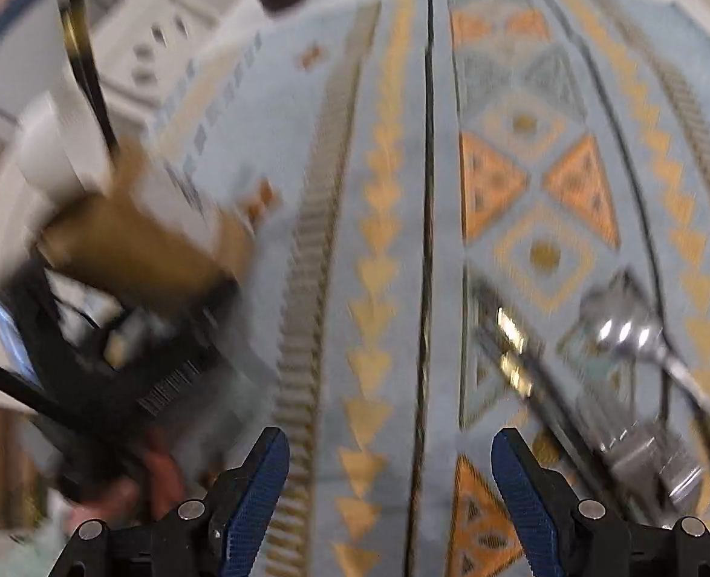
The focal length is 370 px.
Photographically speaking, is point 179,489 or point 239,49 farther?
point 239,49

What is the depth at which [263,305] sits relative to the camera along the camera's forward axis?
0.787 ft

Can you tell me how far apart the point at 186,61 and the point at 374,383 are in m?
0.706

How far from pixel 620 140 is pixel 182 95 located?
50.9 centimetres

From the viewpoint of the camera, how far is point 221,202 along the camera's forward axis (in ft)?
0.969

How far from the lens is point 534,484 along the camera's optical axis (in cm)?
7.7

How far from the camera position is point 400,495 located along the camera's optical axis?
169 mm

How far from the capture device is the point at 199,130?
360 mm

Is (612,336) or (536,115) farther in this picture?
(536,115)

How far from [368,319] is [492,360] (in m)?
0.072

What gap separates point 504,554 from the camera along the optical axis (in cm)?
13.8

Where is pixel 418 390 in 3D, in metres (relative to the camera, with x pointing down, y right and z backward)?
(0.052, 0.033, -0.185)

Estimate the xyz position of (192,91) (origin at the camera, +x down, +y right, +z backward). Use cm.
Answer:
(-27.5, -22.3, -42.5)

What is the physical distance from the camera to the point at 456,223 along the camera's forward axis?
21.0 centimetres

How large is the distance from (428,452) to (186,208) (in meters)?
0.192

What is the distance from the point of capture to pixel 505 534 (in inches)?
5.59

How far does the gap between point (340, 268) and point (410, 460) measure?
0.118m

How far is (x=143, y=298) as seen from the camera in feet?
0.683

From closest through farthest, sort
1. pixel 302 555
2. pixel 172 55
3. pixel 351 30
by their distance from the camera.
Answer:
pixel 302 555
pixel 351 30
pixel 172 55

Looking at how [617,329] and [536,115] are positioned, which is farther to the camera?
[536,115]

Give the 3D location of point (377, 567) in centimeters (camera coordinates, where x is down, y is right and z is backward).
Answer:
(14.7, 0.9, -15.8)

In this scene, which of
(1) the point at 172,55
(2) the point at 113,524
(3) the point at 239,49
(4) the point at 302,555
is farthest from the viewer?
(1) the point at 172,55

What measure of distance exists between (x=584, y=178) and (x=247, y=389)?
247 millimetres
